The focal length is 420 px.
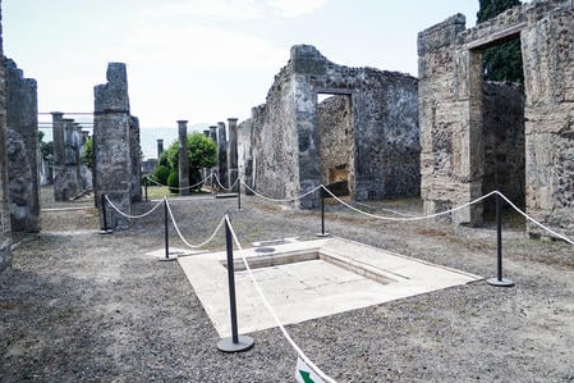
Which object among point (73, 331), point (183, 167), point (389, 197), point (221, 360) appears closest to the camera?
point (221, 360)

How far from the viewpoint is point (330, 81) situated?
12.8 m

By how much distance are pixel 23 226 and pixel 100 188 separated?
160cm

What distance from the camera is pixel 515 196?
10.8m

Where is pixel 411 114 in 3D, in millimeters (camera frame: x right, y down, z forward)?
(4471, -2750, 14785)

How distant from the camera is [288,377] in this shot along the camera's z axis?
9.31ft

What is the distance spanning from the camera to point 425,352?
3.05 metres

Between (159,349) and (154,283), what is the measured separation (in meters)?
1.91

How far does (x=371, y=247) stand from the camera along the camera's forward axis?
6583 millimetres

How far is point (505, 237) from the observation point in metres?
6.99

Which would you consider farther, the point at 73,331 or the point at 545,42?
the point at 545,42

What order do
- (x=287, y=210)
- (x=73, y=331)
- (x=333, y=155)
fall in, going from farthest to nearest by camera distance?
(x=333, y=155), (x=287, y=210), (x=73, y=331)

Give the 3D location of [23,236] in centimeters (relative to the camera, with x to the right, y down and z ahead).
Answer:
(-517, 88, 889)

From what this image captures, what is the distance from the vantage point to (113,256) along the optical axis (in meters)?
6.76

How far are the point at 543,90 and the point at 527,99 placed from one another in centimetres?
36

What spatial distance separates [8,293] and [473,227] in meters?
7.44

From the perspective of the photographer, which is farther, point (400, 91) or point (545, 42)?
point (400, 91)

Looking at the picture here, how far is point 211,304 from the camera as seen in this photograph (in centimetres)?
426

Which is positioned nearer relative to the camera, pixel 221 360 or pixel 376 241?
pixel 221 360

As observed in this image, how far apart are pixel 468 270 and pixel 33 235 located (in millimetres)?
8296

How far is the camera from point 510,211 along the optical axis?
9970 millimetres

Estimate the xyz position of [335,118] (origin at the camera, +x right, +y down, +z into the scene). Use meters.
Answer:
(2.00, -2.94, 16.88)

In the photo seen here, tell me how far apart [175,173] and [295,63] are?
11477mm
